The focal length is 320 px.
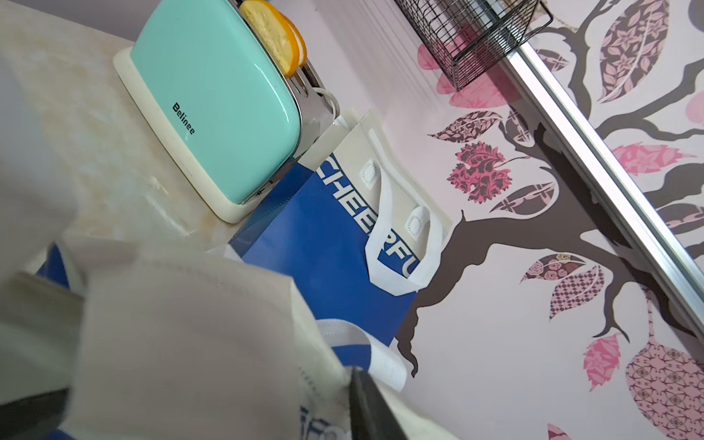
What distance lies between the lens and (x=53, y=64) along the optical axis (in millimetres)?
326

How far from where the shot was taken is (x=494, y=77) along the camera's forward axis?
497 mm

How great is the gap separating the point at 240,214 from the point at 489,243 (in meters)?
0.383

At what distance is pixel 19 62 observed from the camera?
294mm

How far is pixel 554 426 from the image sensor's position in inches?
21.25

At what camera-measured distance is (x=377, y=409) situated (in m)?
0.080

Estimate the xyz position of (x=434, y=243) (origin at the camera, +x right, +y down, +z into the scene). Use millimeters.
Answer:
(95, 26, 406)

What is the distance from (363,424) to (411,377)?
0.582 metres

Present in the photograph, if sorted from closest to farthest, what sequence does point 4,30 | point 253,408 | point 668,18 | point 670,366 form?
1. point 253,408
2. point 4,30
3. point 668,18
4. point 670,366

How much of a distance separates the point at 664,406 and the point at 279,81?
62.1 centimetres

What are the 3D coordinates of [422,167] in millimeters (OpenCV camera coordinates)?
(111, -83, 553)

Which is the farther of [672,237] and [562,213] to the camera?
[562,213]

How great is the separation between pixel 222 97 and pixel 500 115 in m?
0.394

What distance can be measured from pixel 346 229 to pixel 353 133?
105 mm

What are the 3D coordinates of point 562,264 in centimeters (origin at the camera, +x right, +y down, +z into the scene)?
(28.9, 5.8, 50.6)

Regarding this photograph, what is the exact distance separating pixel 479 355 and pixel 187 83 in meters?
0.580

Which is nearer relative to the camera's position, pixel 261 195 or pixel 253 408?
pixel 253 408

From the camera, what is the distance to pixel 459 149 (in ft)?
1.736

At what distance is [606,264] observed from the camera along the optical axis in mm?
488

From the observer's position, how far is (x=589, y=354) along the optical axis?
51.1 centimetres

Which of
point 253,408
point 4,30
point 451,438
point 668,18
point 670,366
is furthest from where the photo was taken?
point 670,366

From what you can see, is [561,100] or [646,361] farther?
[646,361]

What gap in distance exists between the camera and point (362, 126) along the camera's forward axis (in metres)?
0.384
